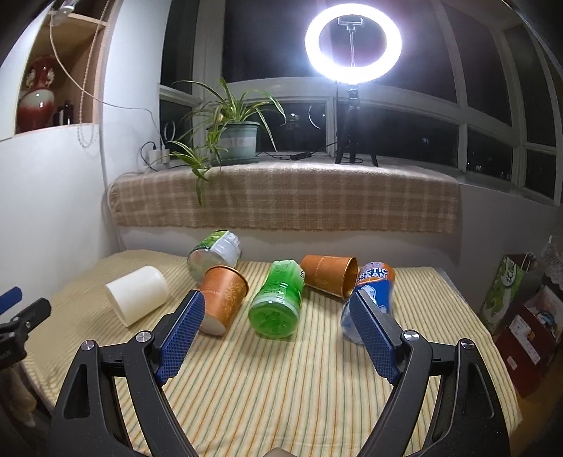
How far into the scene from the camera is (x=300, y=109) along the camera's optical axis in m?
1.030

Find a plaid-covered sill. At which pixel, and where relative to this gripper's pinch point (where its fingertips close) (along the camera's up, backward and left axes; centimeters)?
(282, 197), offset (11.0, -30.2, -0.7)

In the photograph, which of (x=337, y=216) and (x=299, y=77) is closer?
(x=337, y=216)

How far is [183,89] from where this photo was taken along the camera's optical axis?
897 mm

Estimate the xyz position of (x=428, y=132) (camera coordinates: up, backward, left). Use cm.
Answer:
(59.9, -94.7, -89.1)

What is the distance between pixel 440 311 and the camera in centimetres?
26.8

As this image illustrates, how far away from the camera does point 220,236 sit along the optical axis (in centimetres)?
38.5

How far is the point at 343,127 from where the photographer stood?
0.457 m

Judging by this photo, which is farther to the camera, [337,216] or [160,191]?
[160,191]

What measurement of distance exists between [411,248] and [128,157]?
863 millimetres

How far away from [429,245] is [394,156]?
2.740ft

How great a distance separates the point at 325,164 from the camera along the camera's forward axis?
1.461ft

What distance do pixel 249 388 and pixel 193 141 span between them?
120.1cm

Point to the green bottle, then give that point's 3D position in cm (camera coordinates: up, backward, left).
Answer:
[278, 299], at (-7.7, -24.8, -0.1)

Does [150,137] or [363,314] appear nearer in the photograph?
[363,314]

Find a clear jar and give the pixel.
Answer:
(215, 253)

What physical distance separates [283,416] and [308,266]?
0.232 metres

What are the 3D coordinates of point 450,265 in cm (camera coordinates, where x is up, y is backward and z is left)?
(-8.4, -43.5, -45.7)

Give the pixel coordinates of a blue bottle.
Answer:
(371, 292)

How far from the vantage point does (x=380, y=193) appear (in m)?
0.400

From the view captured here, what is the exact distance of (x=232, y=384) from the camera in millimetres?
194
